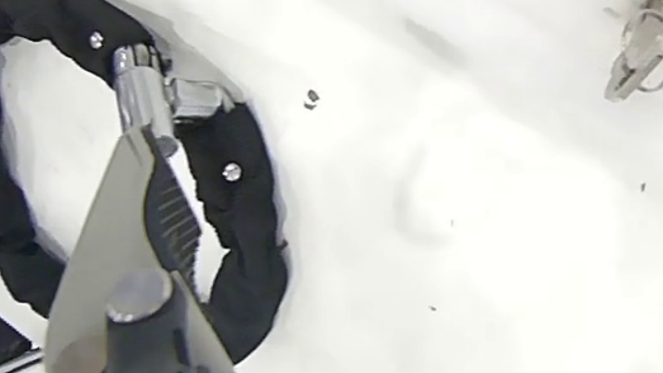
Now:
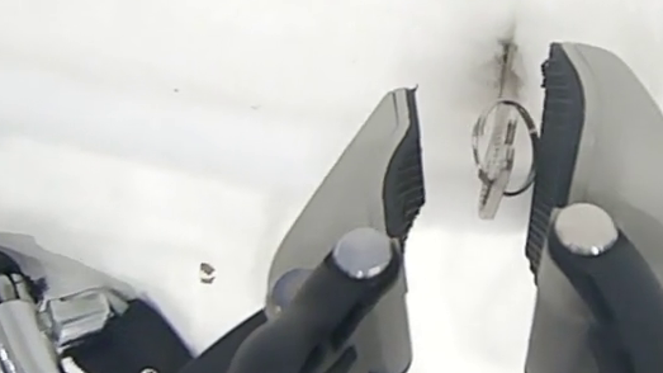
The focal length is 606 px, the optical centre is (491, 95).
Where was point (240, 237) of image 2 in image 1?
[354, 76]
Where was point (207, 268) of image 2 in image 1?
[313, 95]
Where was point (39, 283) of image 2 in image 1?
[167, 62]
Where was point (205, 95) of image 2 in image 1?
out of view
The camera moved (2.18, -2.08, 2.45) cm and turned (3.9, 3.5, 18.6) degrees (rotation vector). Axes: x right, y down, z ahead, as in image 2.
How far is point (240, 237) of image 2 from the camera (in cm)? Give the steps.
Same point in image 1: (354, 76)
Lens distortion: small
With the camera's turn undone = (354, 76) rotated by (-3.9, -3.5, -18.6) degrees = (323, 168)
Disparity in x = 323 − 240 = 83 px
Pixels from centre = 323 − 491 = -168 px
Depth = (focal length × move right − pixels from centre × move ahead) ÷ disparity = (606 × 2.18 − (-168) × 2.45) ÷ 83 = (1321.08 − (-411.6)) ÷ 83 = 1732.68 ÷ 83 = 20.9 cm
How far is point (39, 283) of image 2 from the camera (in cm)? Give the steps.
Same point in image 1: (167, 62)
Lens distortion: too large to triangulate
Estimated depth ≈ 21.8 cm
